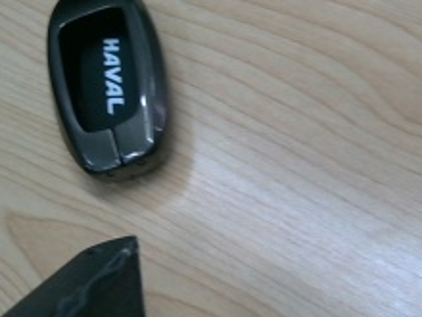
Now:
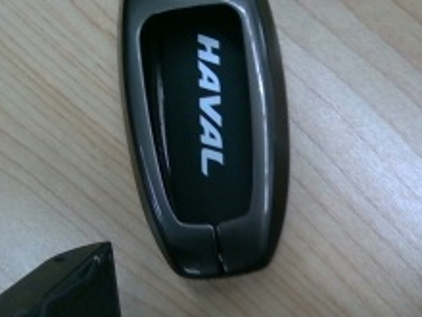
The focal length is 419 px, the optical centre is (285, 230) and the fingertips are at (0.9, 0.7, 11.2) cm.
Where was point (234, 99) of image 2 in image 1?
[128, 65]
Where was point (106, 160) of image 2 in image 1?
[45, 137]
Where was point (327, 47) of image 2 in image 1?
[199, 34]
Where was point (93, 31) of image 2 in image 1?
[36, 65]
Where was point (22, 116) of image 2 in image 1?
out of view
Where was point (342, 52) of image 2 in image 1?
[210, 34]
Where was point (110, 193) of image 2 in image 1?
[48, 156]
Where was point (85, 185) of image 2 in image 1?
[29, 156]
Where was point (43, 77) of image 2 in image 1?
[1, 99]
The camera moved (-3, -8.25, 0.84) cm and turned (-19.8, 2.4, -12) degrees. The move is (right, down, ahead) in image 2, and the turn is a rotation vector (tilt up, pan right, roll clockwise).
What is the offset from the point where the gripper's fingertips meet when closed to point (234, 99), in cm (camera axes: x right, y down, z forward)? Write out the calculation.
Match in image 1: (128, 65)
Lens distortion: small
Corrected for the turn = (128, 65) rotated by (19.8, -2.4, 12) degrees = (130, -186)
Disparity in y = -186 - 99 = -285 px
Pixels from centre = -186 - 230 = -416 px
Depth = (focal length * move down - pixels from centre * move ahead) / disparity = (419 * (-8.25) - (-416) * 0.84) / (-285) = (-3456.75 - (-349.44)) / (-285) = -3107.31 / (-285) = 10.9 cm
Right of the camera = (x - centre x) * depth / focal length = (234 - 285) * 10.9 / 419 = -1.3 cm
Down from the camera = (y - centre y) * depth / focal length = (99 - 230) * 10.9 / 419 = -3.4 cm
Offset = (right, down, depth) - fingertips = (-1.3, -3.4, 10.9) - (0.9, 0.7, 11.2) = (-2.2, -4.1, -0.3) cm
Is that point where the fingertips would close? no
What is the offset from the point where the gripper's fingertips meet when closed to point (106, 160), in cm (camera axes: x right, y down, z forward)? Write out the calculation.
Match in image 1: (45, 137)
Lens distortion: small
Corrected for the turn = (45, 137) rotated by (19.8, -2.4, 12) degrees = (21, -105)
Disparity in y = -105 - 160 = -265 px
Pixels from centre = -105 - 230 = -335 px
Depth = (focal length * move down - pixels from centre * move ahead) / disparity = (419 * (-8.25) - (-335) * 0.84) / (-265) = (-3456.75 - (-281.4)) / (-265) = -3175.35 / (-265) = 12.0 cm
Right of the camera = (x - centre x) * depth / focal length = (106 - 285) * 12.0 / 419 = -5.1 cm
Down from the camera = (y - centre y) * depth / focal length = (160 - 230) * 12.0 / 419 = -2.0 cm
Offset = (right, down, depth) - fingertips = (-5.1, -2.0, 12.0) - (0.9, 0.7, 11.2) = (-6.0, -2.7, 0.8) cm
Is that point where the fingertips would close? no
